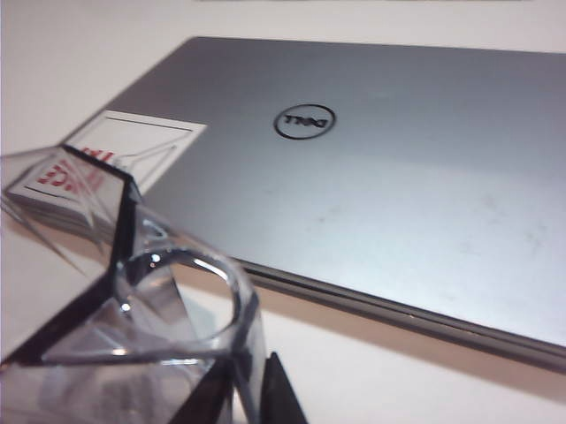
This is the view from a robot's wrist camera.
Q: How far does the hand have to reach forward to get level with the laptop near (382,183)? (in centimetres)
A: 12.5 cm from the fingertips.
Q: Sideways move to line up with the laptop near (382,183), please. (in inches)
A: It's 2.2 in to the right.
